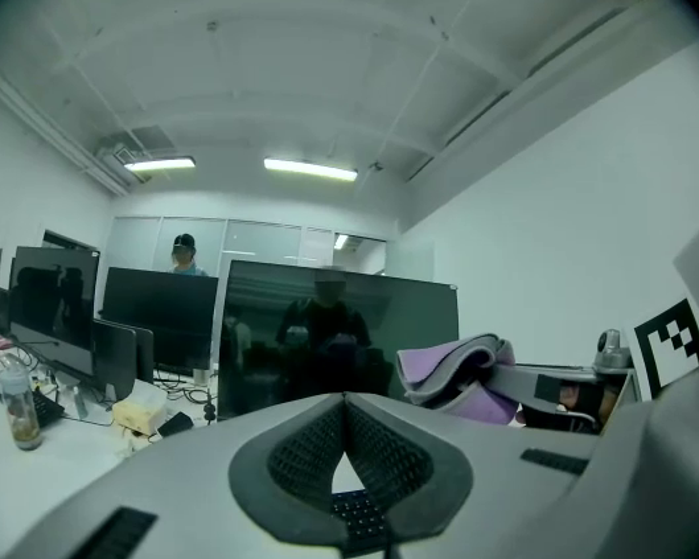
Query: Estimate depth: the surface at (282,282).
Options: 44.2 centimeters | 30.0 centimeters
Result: 44.2 centimeters
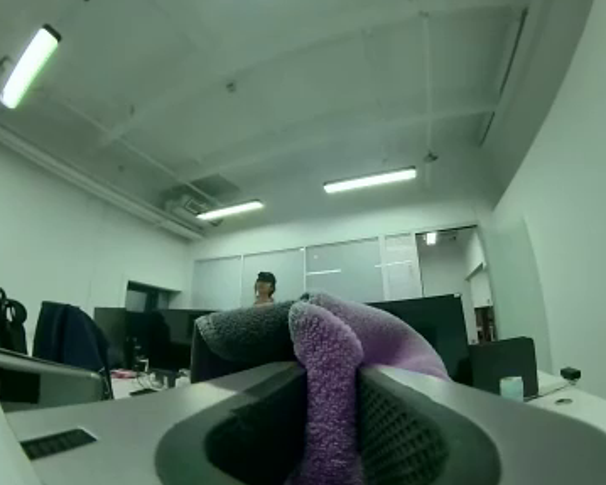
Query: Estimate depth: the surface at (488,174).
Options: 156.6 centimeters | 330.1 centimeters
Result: 330.1 centimeters
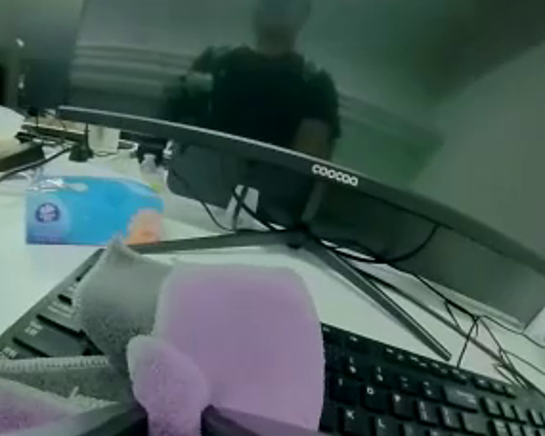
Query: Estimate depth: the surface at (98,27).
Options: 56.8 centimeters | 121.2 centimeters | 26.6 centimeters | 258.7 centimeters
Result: 26.6 centimeters
